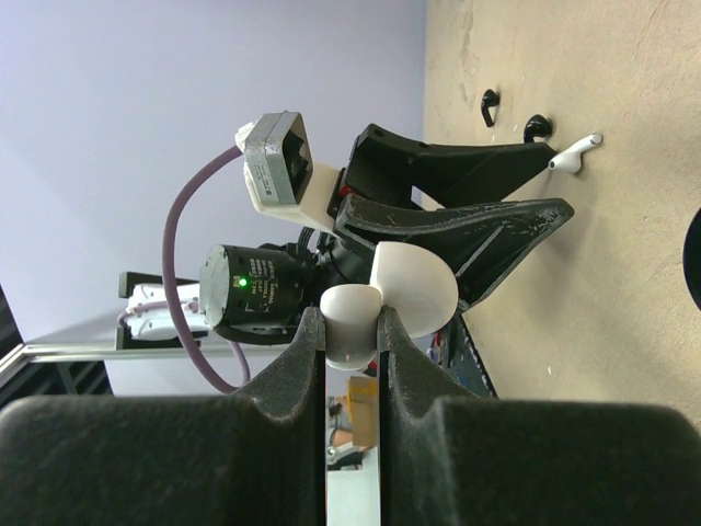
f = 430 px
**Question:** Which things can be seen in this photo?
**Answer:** A white rounded case, a white earbud, two small black earbuds, black gripper fingers, another robot arm with a purplish cable, a tan tabletop and part of a black rounded object.

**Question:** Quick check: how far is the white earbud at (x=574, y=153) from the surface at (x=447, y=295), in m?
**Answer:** I'd say 0.143m.

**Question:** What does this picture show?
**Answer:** A gripper holds a smooth white rounded case while another robot arm's black gripper reaches toward a white earbud on a tan surface.

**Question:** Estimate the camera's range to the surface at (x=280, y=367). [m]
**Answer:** I'd say 0.091m.

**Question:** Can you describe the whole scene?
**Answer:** Two robot grippers are working over a tan tabletop, with one holding a white rounded case in the foreground and the other next to a white earbud. Two black earbuds lie nearby, and part of a black rounded object shows at the right edge. Behind the second arm, which has a purplish cable and a small green light, are a pale wall and some background clutter.

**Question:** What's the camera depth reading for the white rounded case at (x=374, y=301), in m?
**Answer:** The white rounded case at (x=374, y=301) sits about 0.135m away.

